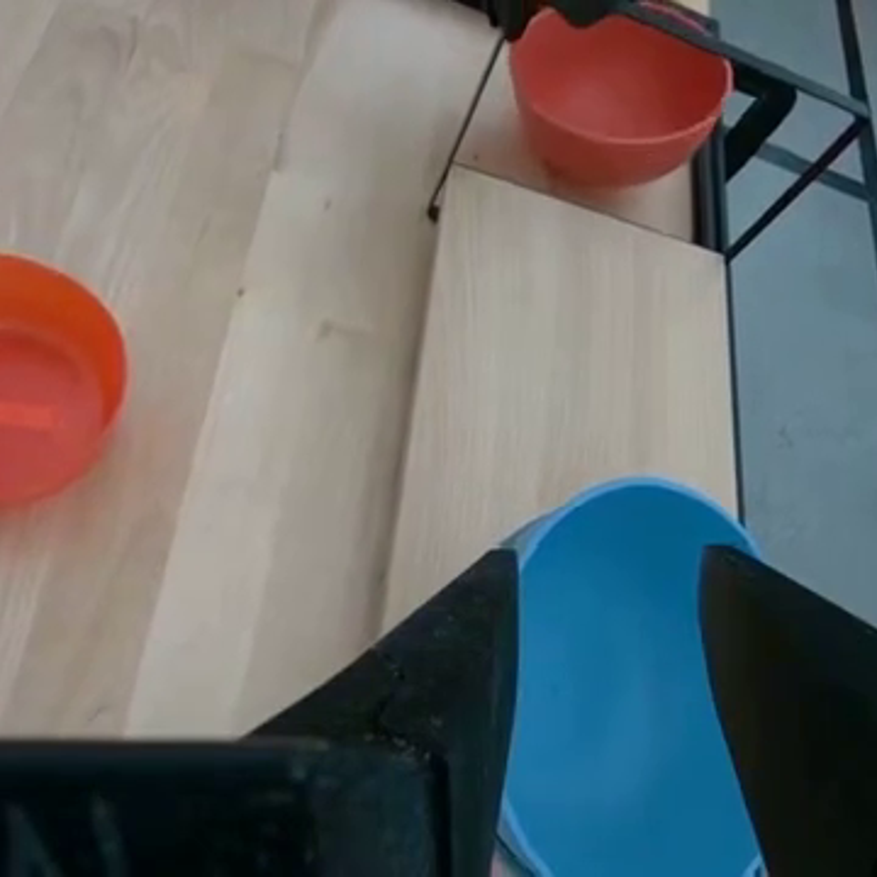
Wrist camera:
If the camera pans left, does the blue bowl near (619, 780) leave the frame later or earlier than whatever is at the centre right now? Answer in JSON. Answer: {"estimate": "earlier"}
If this image were projected onto a see-through screen, is the blue bowl near (619, 780) on the left or right for viewers behind the screen? Answer in JSON. Answer: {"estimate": "left"}
